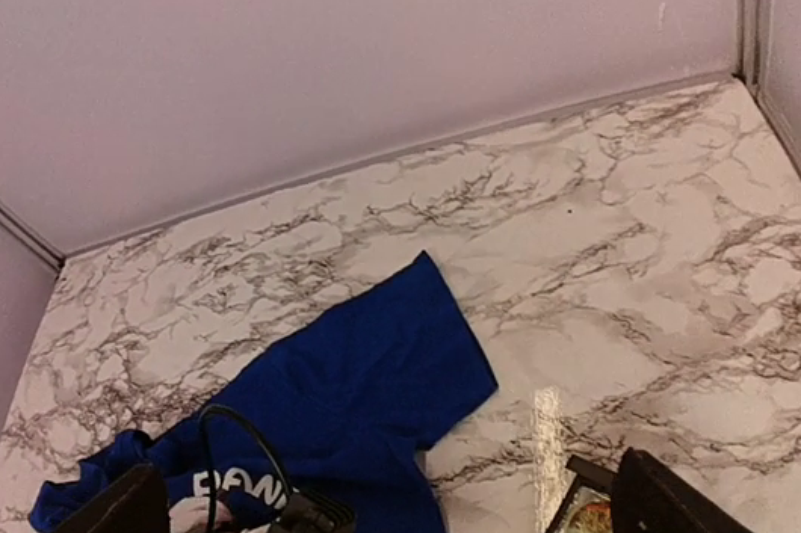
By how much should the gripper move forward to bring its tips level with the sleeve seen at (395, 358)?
308mm
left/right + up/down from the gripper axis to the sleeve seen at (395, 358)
right by 14mm and down by 217mm
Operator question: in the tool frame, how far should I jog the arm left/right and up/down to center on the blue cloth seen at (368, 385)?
left by 11mm and down by 236mm
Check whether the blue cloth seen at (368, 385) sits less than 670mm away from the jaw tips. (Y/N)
Y
